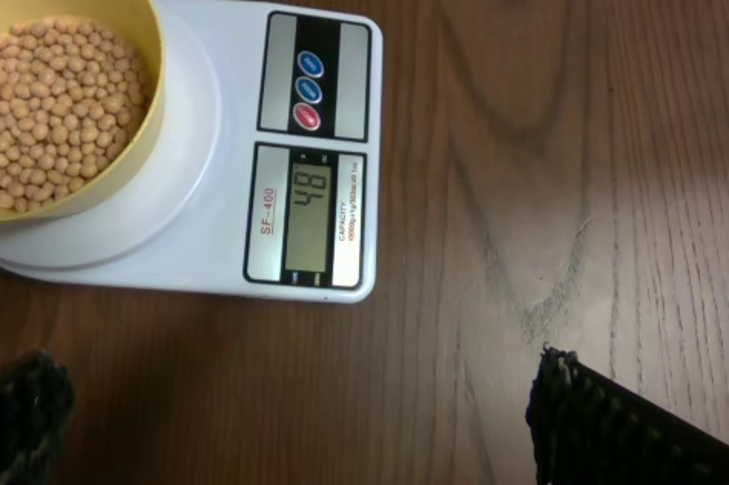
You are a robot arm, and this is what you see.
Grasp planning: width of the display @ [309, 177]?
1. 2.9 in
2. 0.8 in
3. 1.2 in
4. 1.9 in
2
